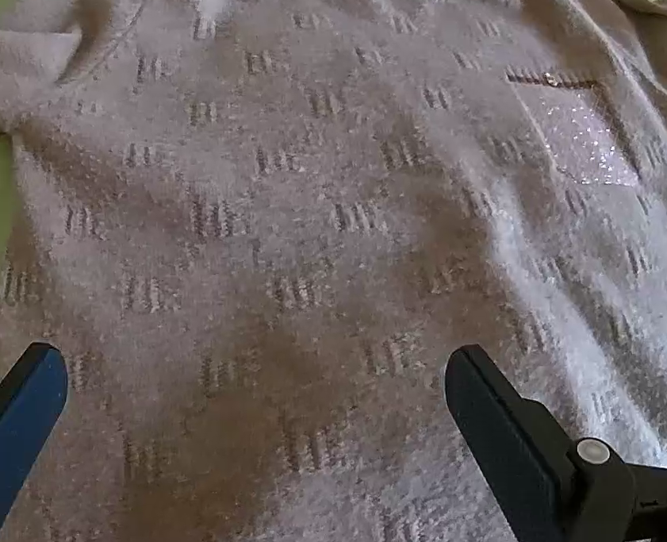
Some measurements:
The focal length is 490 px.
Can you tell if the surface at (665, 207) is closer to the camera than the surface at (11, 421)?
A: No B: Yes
A
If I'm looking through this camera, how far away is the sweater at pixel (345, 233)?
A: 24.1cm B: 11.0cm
A
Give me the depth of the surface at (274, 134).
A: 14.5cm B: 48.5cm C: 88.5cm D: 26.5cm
D
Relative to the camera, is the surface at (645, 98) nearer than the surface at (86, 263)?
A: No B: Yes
A
